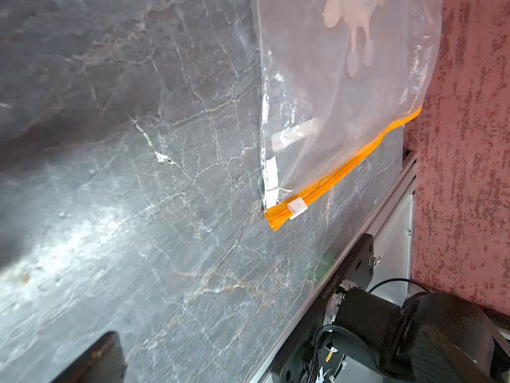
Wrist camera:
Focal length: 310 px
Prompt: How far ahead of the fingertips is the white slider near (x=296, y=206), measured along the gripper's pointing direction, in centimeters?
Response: Roughly 13.3 cm.

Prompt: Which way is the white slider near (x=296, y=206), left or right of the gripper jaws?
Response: Confirmed: right.

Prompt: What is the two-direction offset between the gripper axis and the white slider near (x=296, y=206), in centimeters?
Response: You'd move 2.1 cm to the right and 3.9 cm down.

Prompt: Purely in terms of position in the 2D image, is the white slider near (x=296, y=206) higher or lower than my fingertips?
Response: In the 2D image, the white slider near (x=296, y=206) appears higher than the fingertips.

